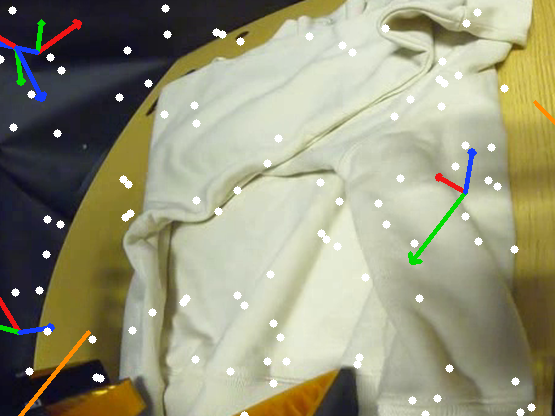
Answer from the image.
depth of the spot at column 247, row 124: 325 millimeters
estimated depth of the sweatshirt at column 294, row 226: 244 millimeters
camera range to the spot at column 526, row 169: 176 millimeters
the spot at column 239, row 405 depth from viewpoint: 191 millimeters
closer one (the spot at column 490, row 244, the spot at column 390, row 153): The spot at column 490, row 244
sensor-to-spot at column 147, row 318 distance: 268 millimeters
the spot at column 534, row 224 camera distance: 157 millimeters
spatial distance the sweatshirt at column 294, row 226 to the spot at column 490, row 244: 121 millimeters
